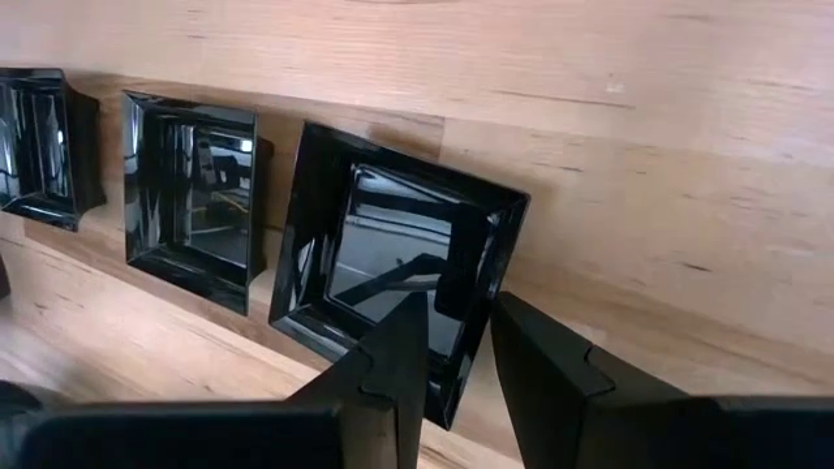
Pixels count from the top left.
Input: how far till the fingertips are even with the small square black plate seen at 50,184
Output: 8.8 centimetres more.
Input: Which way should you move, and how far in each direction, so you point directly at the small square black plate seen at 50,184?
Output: That's 18.0 centimetres to the left and 1.2 centimetres up.
